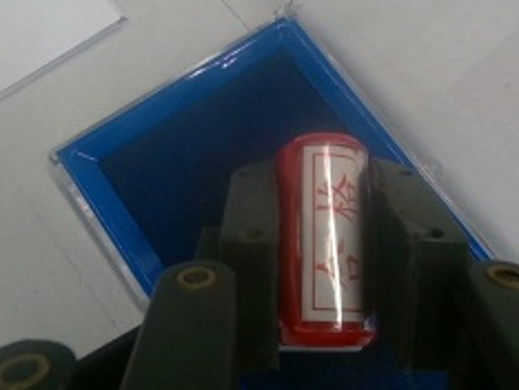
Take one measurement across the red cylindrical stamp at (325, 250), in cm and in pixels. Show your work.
True span ~ 4.4 cm
Edges: (323, 133), (327, 346)
Span in the image = sqrt((327 - 323)**2 + (346 - 133)**2) = 213 px
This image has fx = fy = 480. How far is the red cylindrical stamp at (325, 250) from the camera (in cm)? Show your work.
Depth = focal length * true span / span in the image = 480 * 4.4 / 213 = 9.9 cm
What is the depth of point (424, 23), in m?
0.176
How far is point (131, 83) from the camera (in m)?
0.160
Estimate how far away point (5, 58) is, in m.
0.158
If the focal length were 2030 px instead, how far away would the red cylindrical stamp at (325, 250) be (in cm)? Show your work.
Depth = focal length * true span / span in the image = 2030 * 4.4 / 213 = 41.9 cm
